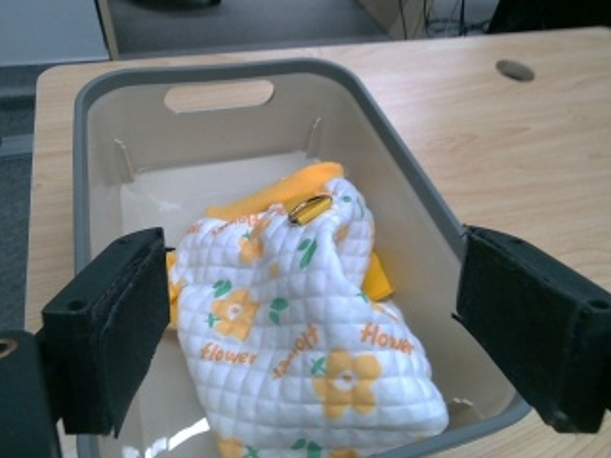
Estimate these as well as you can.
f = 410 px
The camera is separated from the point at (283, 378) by 18.3 cm.
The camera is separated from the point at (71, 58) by 126.5 cm.
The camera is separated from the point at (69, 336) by 6.1 cm.
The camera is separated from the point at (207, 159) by 34.3 cm.
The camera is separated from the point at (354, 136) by 31.3 cm.
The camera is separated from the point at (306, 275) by 18.8 cm.
